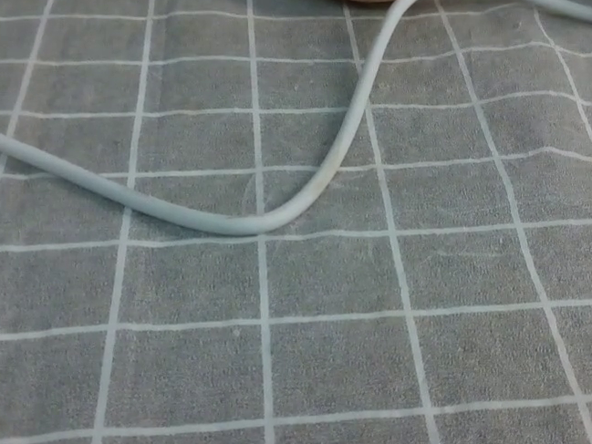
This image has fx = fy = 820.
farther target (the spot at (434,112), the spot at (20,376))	the spot at (434,112)
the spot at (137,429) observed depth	23 centimetres
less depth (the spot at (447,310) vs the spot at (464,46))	the spot at (447,310)
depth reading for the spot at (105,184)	30 centimetres
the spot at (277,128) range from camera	34 centimetres
